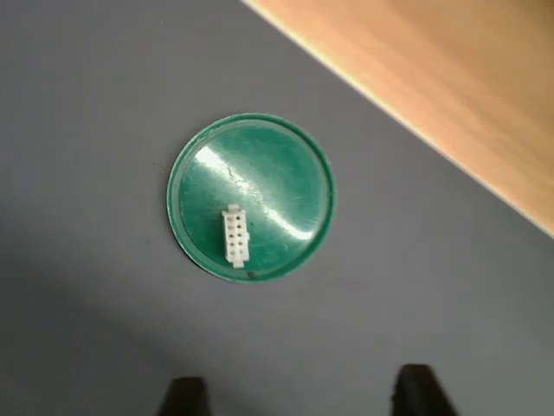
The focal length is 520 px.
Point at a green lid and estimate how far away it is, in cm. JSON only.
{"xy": [286, 172], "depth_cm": 28.9}
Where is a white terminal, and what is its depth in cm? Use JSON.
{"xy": [235, 235], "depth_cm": 26.8}
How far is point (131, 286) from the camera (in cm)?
27.8
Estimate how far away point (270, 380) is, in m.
0.291
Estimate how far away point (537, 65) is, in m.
0.316
